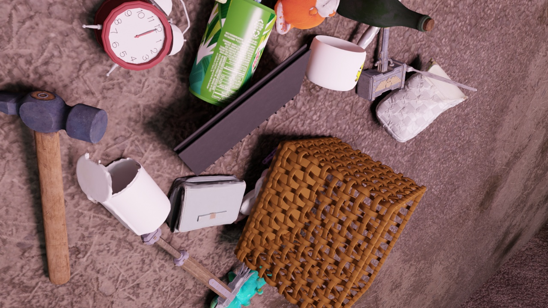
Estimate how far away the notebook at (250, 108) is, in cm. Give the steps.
Edges: (178, 156), (310, 51)
Actual span across the view ≈ 25.9 cm
Apparent span = √((310 − 178)² + (156 − 51)²) = 169 px
Focal length ≈ 390 px
Depth = focal length × actual span ÷ apparent span = 390 × 25.9 ÷ 169 = 59.8 cm
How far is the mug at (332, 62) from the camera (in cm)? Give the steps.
Edges: (310, 47), (364, 64)
Actual span across the view ≈ 9.7 cm
Apparent span = √((364 − 310)² + (64 − 47)²) = 57 px
Depth = focal length × actual span ÷ apparent span = 390 × 9.7 ÷ 57 = 66.4 cm
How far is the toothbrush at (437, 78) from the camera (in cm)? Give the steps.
Edges: (406, 68), (476, 89)
Actual span across the view ≈ 14.4 cm
Apparent span = √((476 − 406)² + (89 − 68)²) = 73 px
Depth = focal length × actual span ÷ apparent span = 390 × 14.4 ÷ 73 = 76.9 cm
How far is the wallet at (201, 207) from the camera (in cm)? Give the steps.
Edges: (168, 197), (243, 197)
Actual span across the view ≈ 13.1 cm
Apparent span = 243 − 168 = 75 px
Depth = focal length × actual span ÷ apparent span = 390 × 13.1 ÷ 75 = 68.1 cm
